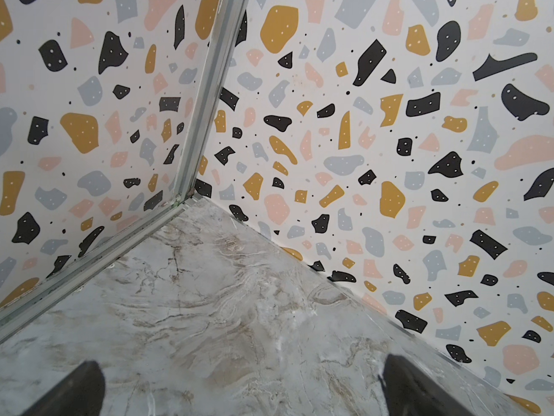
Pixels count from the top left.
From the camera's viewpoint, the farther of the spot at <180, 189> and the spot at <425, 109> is the spot at <180, 189>.
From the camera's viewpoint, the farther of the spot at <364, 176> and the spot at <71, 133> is the spot at <364, 176>.
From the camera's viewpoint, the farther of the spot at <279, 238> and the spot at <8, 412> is the spot at <279, 238>.
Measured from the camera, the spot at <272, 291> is 49 centimetres away.
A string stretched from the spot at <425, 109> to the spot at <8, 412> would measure 60 centimetres.
